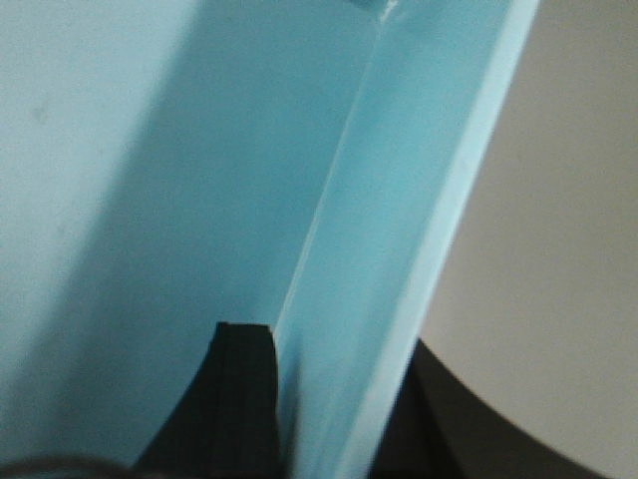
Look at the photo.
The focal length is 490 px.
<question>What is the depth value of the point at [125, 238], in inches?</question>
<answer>6.6in</answer>
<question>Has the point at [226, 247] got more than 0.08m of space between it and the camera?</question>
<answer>Yes</answer>
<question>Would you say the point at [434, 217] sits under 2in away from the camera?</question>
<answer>No</answer>
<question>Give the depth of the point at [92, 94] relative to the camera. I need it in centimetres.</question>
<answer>17.0cm</answer>
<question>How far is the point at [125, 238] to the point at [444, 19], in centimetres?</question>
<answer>12.0cm</answer>
